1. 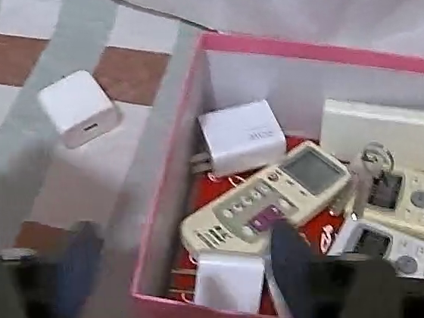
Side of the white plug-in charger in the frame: left.
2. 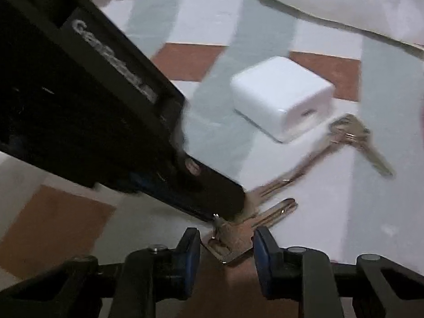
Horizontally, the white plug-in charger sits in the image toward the right.
